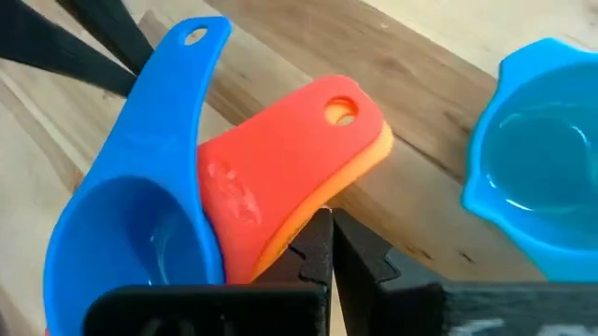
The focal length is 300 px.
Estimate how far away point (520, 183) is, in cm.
11.1
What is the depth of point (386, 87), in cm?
13.8
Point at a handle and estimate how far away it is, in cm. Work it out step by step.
Location: (548, 55)
Edge pixels: (535, 42), (547, 72)
Apparent span = sqrt((547 - 535)^2 + (72 - 42)^2) = 32 px
Actual span ≈ 1.0 cm
Distance = focal length * actual span / apparent span = 300 * 1.0 / 32 = 9.4 cm
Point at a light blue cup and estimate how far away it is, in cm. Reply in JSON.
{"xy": [530, 191], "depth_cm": 11.0}
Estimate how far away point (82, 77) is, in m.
0.108
